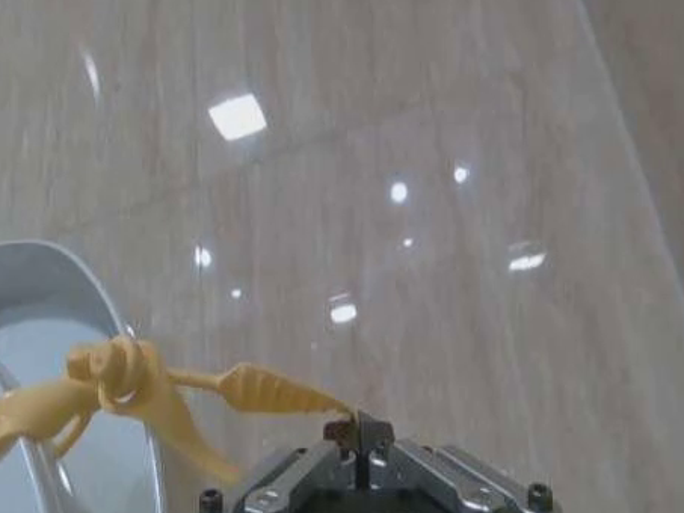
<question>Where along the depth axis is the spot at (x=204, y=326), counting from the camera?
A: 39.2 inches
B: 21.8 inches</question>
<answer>B</answer>
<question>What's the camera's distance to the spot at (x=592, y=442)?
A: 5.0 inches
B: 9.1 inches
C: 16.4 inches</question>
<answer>C</answer>
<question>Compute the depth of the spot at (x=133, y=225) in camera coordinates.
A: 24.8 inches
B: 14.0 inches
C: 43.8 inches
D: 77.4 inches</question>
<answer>A</answer>
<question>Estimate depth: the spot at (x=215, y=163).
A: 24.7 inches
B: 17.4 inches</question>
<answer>A</answer>
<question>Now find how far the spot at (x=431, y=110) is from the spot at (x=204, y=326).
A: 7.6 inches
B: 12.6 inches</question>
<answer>B</answer>
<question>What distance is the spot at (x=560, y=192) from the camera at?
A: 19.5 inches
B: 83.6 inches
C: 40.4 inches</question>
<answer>A</answer>
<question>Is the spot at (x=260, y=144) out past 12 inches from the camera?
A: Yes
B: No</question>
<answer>A</answer>
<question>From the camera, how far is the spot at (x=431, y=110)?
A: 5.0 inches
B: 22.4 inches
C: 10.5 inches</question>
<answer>B</answer>
